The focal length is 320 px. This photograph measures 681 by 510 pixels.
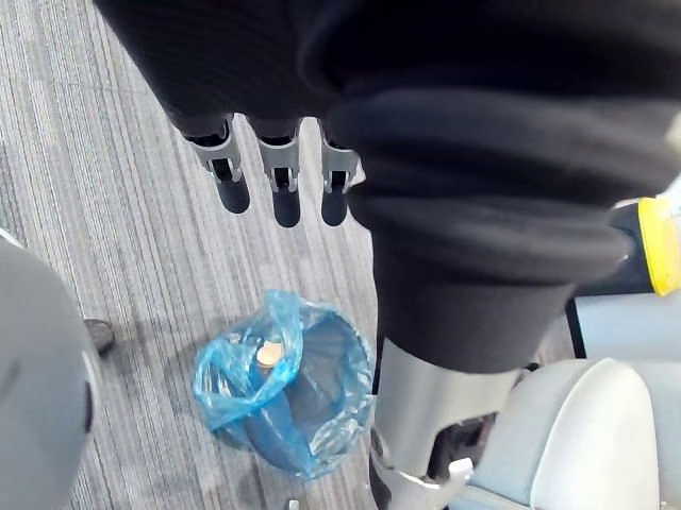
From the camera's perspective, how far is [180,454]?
536 mm

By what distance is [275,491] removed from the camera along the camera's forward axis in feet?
2.011

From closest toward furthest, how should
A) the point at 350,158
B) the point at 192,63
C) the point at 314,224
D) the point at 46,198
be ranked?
the point at 192,63 < the point at 350,158 < the point at 46,198 < the point at 314,224

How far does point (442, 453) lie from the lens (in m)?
0.068

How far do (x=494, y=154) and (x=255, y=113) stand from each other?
2.65 inches

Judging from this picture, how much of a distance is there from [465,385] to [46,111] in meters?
0.717

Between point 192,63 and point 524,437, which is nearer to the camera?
point 192,63

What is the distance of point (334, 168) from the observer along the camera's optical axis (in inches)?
5.87

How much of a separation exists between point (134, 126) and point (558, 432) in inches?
41.52

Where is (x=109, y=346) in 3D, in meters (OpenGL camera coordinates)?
(-0.375, -0.127, -0.503)

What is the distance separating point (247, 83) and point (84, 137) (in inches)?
24.86

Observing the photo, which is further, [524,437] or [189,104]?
[524,437]

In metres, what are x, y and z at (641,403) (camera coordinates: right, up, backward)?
(0.630, -0.298, -0.693)

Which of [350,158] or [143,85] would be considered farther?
[143,85]

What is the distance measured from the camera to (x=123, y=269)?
528 millimetres

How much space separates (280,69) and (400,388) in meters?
0.071

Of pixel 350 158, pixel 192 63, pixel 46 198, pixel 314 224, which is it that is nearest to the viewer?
pixel 192 63

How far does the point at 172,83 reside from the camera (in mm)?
77

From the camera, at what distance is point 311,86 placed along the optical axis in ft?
0.201

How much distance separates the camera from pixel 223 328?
1.963 feet

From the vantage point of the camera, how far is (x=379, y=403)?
0.250 ft

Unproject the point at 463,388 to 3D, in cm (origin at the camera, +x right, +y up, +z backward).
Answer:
(2.2, -2.3, -6.1)

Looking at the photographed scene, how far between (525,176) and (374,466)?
0.243ft
